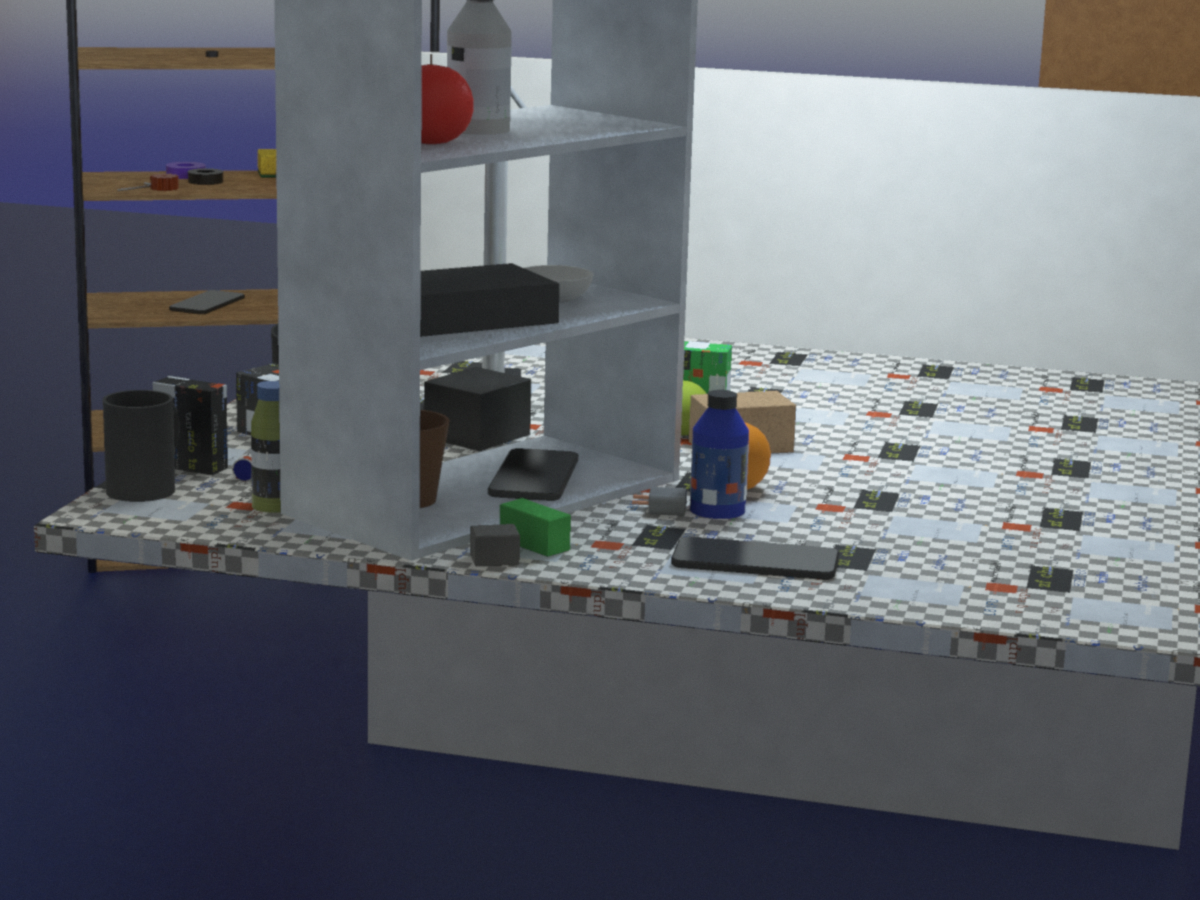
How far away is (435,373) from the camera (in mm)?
2840

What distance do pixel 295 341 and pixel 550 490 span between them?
1.006ft

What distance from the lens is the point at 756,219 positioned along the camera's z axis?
9.813 feet

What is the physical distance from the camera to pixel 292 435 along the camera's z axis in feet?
7.389

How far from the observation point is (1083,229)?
289.0cm

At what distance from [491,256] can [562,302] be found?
0.371 metres

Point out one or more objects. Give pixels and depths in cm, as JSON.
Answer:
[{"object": "bottle", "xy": [266, 449], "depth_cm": 227.3}, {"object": "block", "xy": [494, 545], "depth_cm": 214.8}]

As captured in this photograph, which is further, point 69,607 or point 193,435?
point 69,607

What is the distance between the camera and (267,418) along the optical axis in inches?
89.26

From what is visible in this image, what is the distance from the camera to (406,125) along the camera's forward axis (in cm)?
205.3

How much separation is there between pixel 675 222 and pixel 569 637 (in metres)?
1.005

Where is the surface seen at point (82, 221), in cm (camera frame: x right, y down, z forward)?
(-87.2, -38.5, 383.9)

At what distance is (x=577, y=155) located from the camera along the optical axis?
243.5 centimetres

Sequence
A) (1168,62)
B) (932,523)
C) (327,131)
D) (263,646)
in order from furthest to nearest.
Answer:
(1168,62) > (263,646) > (932,523) > (327,131)

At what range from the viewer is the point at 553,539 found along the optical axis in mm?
2183

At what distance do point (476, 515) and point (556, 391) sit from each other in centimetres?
29.5

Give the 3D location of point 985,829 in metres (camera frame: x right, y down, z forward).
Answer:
(0.529, 0.521, 3.125)

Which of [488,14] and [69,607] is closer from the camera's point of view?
[488,14]
